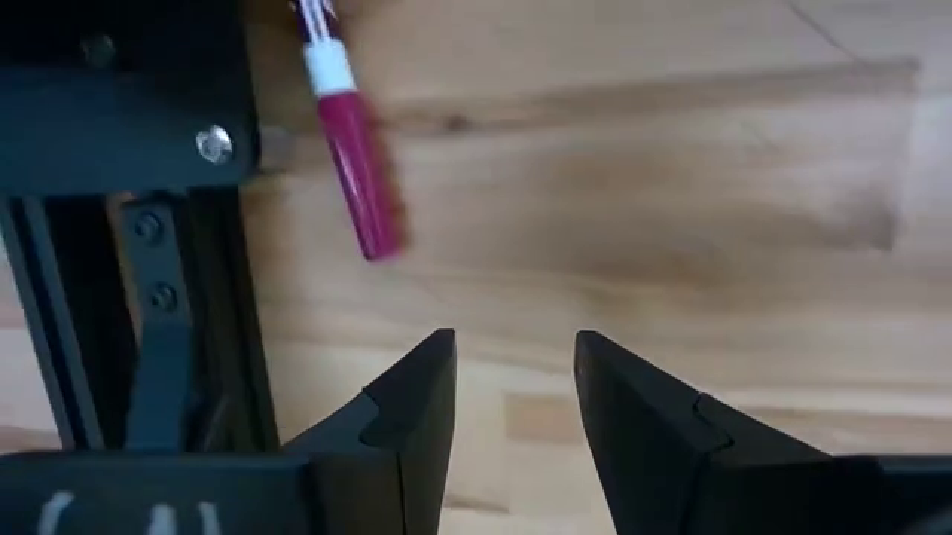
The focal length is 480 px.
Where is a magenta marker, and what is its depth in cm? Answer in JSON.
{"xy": [354, 171], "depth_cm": 13.2}
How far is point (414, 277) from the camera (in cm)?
14.5
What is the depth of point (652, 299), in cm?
13.1
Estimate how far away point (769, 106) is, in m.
0.113
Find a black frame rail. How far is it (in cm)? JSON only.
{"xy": [127, 135], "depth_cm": 12.1}
